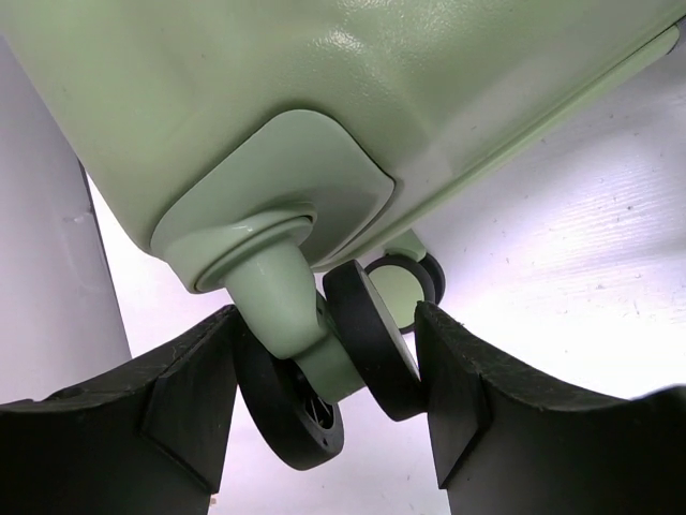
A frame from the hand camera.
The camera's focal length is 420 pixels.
Where along the depth axis is the surface at <457, 310>, counting from the camera?
(A) 0.320 m (B) 0.220 m (C) 0.151 m (D) 0.104 m
Answer: A
In this image, which is closer: the surface at <468, 407> or the surface at <53, 170>?
(A) the surface at <53, 170> (B) the surface at <468, 407>
Answer: B
Which is more close to camera, the surface at <598, 320> or the surface at <120, 23>?
(A) the surface at <120, 23> (B) the surface at <598, 320>
Answer: A
Which sits in front relative to the camera, the surface at <378, 132> or the surface at <400, 425>?
(A) the surface at <400, 425> (B) the surface at <378, 132>
Answer: B
What is the distance between the surface at <400, 425> and the surface at <120, 23>, measured point to point?
(A) 0.322 m (B) 1.542 m (C) 0.705 m
Answer: A
Estimate the true distance between the surface at <598, 320> and the surface at <457, 310>.
(A) 0.096 m (B) 0.066 m
Answer: A
